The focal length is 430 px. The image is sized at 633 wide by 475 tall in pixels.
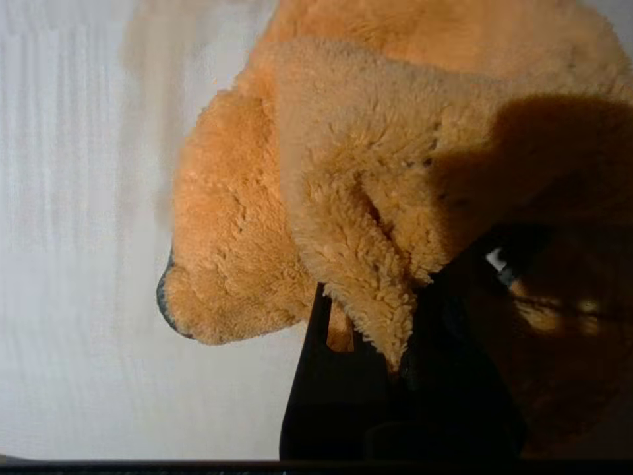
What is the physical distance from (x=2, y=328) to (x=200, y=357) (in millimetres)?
111

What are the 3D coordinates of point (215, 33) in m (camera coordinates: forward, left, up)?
(0.167, 0.039, 0.079)

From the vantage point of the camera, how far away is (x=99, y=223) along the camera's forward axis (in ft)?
0.64

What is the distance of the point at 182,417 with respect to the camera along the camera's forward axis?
19.2 cm

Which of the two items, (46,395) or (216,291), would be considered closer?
(216,291)

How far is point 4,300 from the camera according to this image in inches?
8.57

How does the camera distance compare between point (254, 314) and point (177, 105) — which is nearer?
point (254, 314)

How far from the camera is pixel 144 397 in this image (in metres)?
0.20

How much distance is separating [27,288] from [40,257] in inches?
0.71

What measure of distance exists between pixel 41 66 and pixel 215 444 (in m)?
0.18

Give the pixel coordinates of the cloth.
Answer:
[344, 197]

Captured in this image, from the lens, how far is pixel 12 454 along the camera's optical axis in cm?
22.6

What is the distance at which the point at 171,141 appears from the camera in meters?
0.18

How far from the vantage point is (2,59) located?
201mm

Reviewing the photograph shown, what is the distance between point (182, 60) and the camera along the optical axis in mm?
173

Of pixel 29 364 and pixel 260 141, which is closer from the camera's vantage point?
pixel 260 141

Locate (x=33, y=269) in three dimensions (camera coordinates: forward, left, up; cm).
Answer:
(21.0, 13.4, -1.5)
